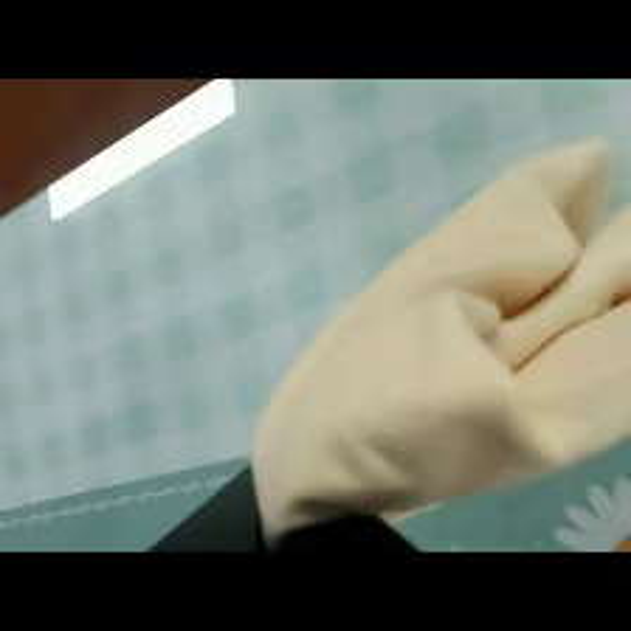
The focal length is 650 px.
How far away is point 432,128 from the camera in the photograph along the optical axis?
1.739 ft

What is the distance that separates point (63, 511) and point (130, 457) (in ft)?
0.47

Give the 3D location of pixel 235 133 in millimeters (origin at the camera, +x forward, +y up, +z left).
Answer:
(643, 216, 39)

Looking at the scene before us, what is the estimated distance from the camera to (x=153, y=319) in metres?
0.71

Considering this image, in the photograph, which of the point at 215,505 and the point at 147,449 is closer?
the point at 215,505

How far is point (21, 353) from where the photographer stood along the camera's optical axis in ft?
2.75

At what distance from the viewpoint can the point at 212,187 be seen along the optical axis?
0.66m

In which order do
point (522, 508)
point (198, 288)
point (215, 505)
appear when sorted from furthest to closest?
point (198, 288) → point (522, 508) → point (215, 505)

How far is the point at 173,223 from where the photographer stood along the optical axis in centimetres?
69.0

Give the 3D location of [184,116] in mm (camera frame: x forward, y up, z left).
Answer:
(680, 246, 94)

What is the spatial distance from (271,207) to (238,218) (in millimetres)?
41

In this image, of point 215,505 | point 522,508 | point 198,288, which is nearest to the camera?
point 215,505

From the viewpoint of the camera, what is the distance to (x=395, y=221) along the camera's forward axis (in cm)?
55.0

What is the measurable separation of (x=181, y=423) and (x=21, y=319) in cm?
29.9

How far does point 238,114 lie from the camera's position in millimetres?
641

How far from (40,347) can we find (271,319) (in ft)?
1.16

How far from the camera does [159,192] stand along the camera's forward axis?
701mm

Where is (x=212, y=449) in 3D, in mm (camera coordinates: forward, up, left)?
(662, -101, 63)

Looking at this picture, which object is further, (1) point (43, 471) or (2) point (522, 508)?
(1) point (43, 471)

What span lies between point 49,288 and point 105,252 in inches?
4.26

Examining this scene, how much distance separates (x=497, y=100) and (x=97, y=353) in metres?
0.50

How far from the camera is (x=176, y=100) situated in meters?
0.68
